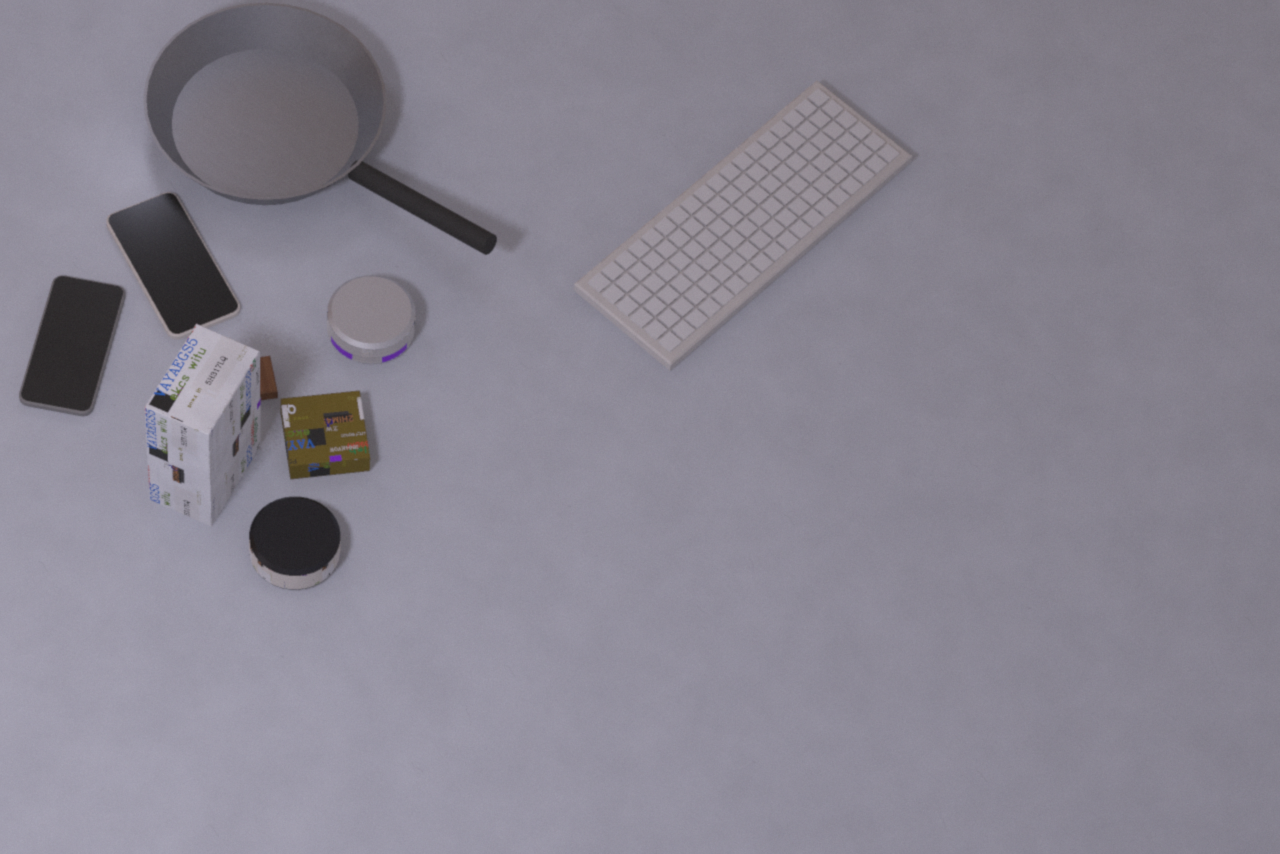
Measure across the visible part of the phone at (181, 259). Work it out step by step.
True span ≈ 7.7 cm
Edges: (139, 284), (206, 246)
Span in pixels = √((206 - 139)² + (284 - 246)²) = 77 px
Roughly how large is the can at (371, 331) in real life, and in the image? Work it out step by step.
True span ≈ 8.9 cm
Edges: (371, 275), (371, 363)
Span in pixels = 363 - 275 = 88 px
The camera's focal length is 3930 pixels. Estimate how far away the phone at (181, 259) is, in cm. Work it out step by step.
Distance = focal length × true span / span in pixels = 3930 × 7.7 / 77 = 393.0 cm
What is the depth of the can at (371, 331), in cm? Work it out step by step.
Distance = focal length × true span / span in pixels = 3930 × 8.9 / 88 = 397.5 cm
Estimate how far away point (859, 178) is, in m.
3.933
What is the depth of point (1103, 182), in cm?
397.5
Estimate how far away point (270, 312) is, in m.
3.817
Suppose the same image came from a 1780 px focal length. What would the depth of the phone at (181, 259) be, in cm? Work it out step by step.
Distance = focal length × true span / span in pixels = 1780 × 7.7 / 77 = 178.0 cm
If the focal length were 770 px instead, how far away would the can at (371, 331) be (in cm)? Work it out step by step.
Distance = focal length × true span / span in pixels = 770 × 8.9 / 88 = 77.9 cm
